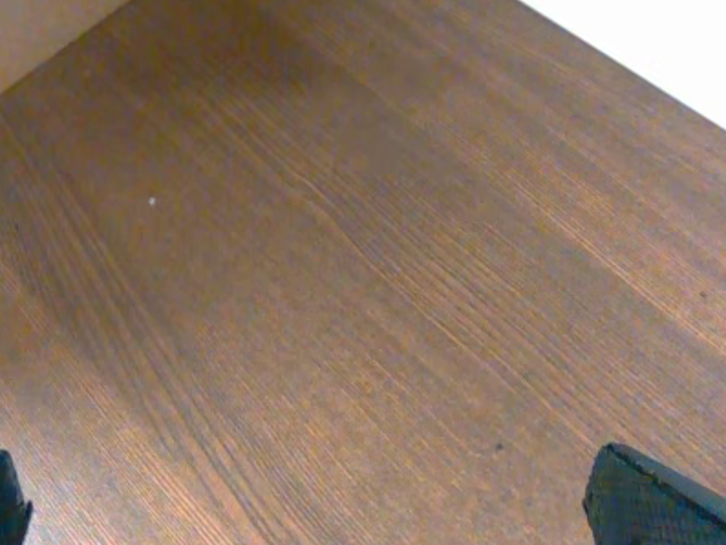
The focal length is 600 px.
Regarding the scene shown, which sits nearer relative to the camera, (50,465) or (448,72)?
(50,465)

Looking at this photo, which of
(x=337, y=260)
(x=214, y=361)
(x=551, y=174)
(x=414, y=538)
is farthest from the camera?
(x=551, y=174)

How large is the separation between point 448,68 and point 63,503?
39.9cm

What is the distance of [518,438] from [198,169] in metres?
0.278

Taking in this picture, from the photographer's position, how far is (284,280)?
38.9cm

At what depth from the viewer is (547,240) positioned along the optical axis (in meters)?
0.406

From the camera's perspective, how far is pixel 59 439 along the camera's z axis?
1.126 feet

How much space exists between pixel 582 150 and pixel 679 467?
0.216 metres

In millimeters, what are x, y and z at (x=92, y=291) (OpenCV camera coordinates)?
(-180, 13, 381)

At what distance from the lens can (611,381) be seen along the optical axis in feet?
1.214

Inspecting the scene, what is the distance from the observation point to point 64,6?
441 mm

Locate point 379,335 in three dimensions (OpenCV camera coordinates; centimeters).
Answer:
(1.0, 4.0, 37.6)

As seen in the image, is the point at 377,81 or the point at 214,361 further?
the point at 377,81

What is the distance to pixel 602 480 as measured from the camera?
0.314 ft

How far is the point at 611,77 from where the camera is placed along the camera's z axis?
0.462m

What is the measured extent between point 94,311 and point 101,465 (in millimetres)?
98

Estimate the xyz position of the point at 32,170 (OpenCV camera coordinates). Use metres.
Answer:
(-0.244, -0.075, 0.417)

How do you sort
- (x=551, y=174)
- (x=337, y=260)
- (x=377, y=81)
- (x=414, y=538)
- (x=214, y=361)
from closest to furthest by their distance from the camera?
(x=414, y=538), (x=214, y=361), (x=337, y=260), (x=551, y=174), (x=377, y=81)

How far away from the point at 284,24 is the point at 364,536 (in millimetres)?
383

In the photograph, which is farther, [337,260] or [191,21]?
[191,21]

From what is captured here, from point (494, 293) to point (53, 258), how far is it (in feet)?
0.972

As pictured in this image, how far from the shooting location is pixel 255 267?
392 mm

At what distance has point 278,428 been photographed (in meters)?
0.351
